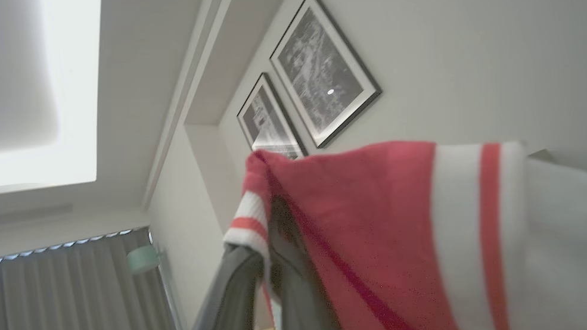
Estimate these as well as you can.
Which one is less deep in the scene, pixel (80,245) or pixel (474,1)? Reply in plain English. Pretty sure it's pixel (474,1).
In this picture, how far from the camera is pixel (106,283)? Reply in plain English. It's roughly 280 cm from the lens.
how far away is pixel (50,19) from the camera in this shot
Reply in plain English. It's 144 cm away.
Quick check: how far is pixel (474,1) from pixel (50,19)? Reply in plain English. Roughly 194 cm.
